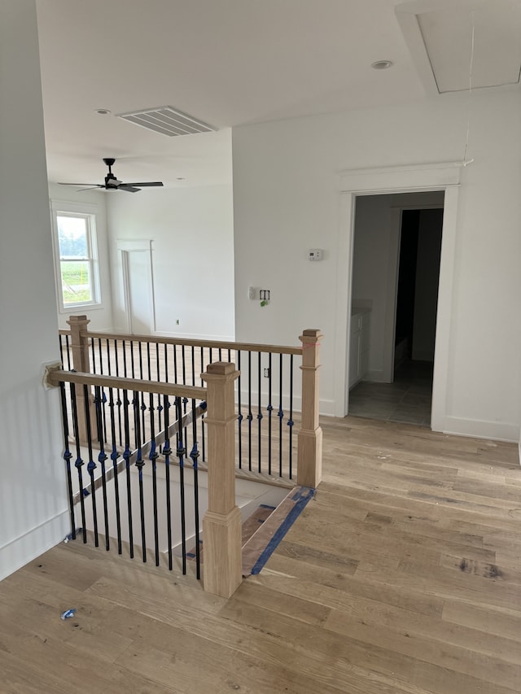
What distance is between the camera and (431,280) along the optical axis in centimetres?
744

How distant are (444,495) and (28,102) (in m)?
3.22

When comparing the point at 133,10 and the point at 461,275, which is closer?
the point at 133,10

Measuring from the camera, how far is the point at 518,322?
153 inches

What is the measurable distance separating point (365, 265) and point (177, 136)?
8.59ft

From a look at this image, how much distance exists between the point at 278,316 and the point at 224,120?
1.88 meters

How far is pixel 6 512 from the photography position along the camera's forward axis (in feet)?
7.55

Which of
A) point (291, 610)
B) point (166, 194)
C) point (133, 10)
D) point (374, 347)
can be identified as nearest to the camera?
point (291, 610)

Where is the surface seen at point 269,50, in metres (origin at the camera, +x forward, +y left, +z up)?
(2.98, -0.05, 1.83)

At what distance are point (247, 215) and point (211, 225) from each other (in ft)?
13.7

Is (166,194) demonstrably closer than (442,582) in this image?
No

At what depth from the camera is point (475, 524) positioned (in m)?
2.76

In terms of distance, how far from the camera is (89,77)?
11.1 feet

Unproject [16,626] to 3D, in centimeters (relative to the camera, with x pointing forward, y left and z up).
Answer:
(198, 100, -115)

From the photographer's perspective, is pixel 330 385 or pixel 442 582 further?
pixel 330 385

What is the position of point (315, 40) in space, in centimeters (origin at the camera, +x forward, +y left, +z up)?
(285, -32, 181)

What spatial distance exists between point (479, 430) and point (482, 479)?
0.89 m

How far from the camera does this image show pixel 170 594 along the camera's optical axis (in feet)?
7.10

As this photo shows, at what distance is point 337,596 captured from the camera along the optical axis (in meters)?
2.17

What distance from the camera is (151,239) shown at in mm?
9336

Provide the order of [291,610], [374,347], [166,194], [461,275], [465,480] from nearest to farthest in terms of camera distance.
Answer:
[291,610] < [465,480] < [461,275] < [374,347] < [166,194]

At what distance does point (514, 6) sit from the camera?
2525 mm

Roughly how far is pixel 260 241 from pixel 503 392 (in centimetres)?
258
